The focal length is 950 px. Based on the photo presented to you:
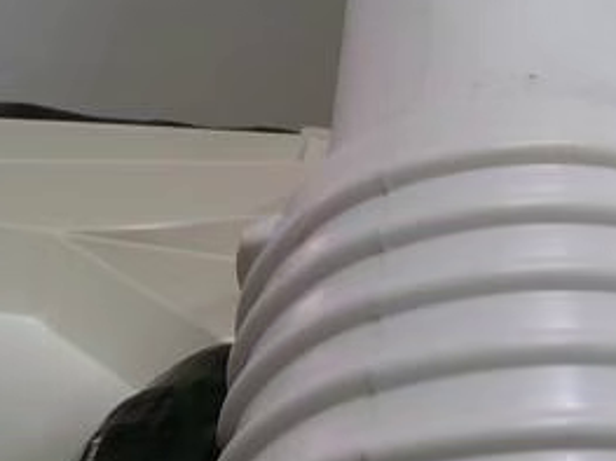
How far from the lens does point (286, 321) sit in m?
0.07

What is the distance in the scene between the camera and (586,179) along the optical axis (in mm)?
62

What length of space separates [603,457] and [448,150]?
24 mm

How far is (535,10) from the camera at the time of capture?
83 mm

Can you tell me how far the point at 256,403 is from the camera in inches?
2.65

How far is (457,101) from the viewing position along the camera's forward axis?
0.07 meters

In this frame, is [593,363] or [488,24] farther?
[488,24]

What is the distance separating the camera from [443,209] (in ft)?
0.21

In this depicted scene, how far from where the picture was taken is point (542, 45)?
79 millimetres

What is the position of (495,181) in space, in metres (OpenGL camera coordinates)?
(0.013, 0.003, -0.063)

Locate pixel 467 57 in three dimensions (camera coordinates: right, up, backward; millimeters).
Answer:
(14, 15, -80)

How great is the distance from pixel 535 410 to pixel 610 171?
0.02 meters

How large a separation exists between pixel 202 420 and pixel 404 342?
2.3 cm

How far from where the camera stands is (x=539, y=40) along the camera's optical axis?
8.0cm

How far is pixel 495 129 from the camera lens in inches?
2.58

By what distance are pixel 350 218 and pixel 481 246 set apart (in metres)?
0.01

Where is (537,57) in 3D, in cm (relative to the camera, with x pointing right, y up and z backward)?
(1.9, 1.4, -7.8)
